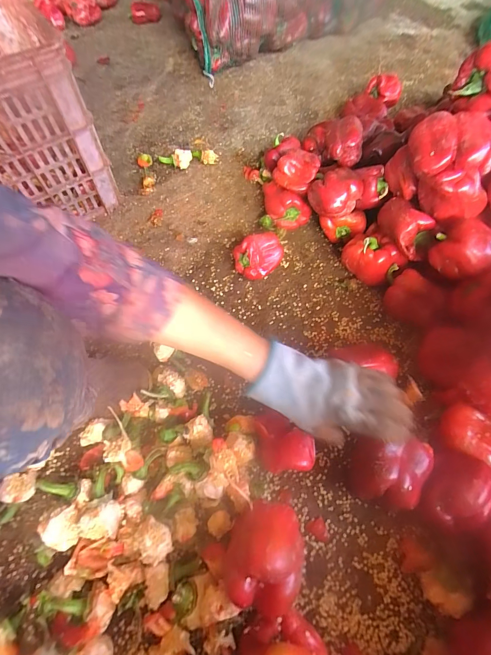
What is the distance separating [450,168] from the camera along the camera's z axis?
1.066 feet

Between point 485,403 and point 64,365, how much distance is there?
0.386m

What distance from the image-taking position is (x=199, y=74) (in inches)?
19.69

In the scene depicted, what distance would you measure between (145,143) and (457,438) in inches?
25.78

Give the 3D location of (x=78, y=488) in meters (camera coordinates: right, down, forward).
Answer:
(-0.201, 0.193, 0.383)

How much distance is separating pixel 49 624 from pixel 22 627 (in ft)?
0.109

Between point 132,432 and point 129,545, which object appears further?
point 132,432

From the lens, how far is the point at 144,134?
56.7cm

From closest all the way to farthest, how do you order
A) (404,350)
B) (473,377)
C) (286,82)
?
(473,377) < (404,350) < (286,82)

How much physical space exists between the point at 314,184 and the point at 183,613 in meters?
0.543

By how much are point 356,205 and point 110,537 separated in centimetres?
53.3

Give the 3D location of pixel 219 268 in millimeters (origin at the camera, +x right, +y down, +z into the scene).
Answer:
(-45, -100, 541)

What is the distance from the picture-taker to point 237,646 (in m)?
0.333

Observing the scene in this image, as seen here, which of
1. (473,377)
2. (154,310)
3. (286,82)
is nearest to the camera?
(154,310)

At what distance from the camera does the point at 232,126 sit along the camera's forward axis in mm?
558

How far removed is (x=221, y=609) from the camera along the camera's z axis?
34.9 cm

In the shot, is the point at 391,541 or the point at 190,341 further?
the point at 391,541

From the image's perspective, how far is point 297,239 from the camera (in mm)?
546

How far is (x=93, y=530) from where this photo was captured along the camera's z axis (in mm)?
359

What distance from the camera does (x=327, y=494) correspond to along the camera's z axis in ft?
1.346

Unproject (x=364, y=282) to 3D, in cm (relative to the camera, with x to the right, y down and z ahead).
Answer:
(18.4, -7.0, 49.2)

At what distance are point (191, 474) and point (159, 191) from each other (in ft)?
1.529

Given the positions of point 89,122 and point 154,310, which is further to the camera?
point 89,122
